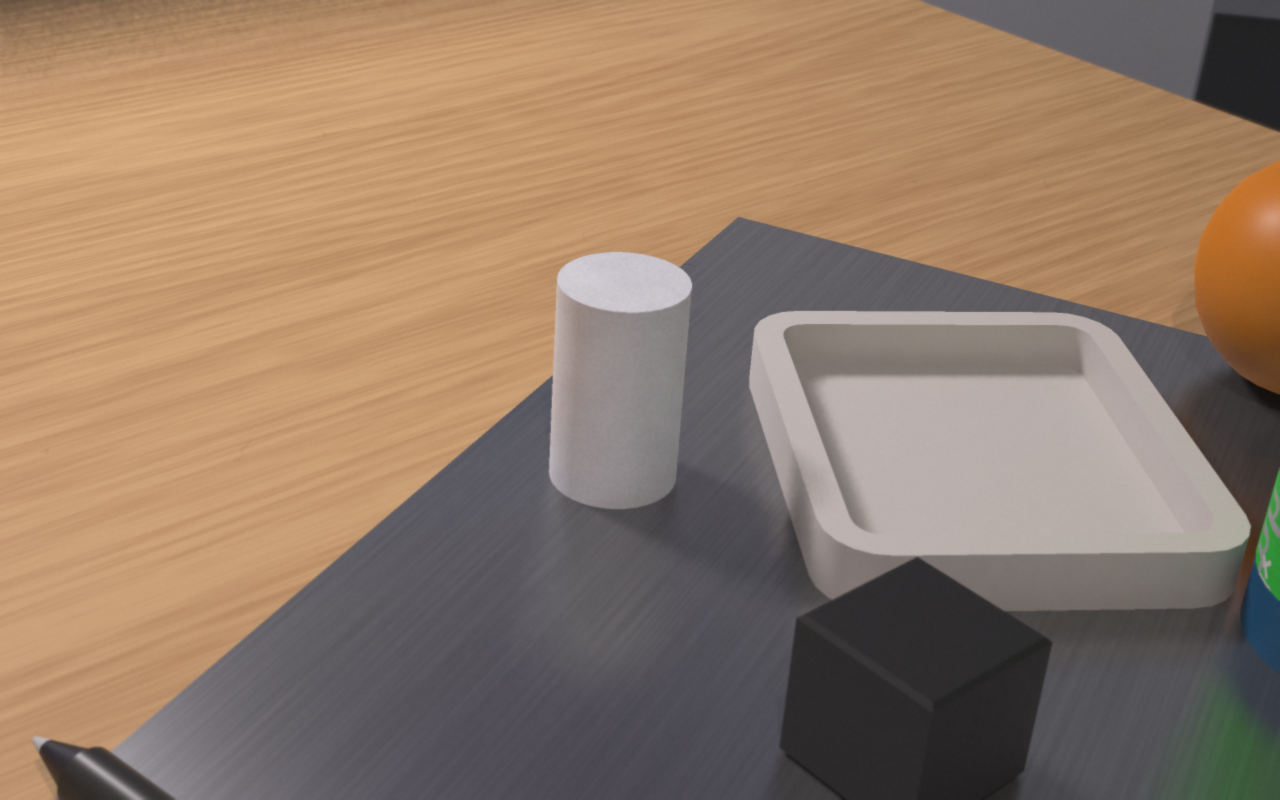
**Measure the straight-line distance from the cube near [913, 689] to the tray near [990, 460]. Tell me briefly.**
I get 13.3 centimetres.

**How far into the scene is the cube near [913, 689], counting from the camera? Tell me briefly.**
The depth is 30.0 centimetres.

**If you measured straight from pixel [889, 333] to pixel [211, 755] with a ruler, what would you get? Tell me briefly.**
Around 21.3 centimetres, point to point.

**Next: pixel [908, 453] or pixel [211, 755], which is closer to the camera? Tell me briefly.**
Pixel [211, 755], it seems.

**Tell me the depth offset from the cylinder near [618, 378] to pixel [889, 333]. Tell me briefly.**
My estimate is 7.4 centimetres.

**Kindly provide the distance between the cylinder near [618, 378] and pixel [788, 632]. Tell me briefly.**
It's about 6.6 centimetres.

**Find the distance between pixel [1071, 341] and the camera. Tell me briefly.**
The depth is 46.3 centimetres.

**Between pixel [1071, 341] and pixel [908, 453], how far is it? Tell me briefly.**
I'd say 6.9 centimetres.

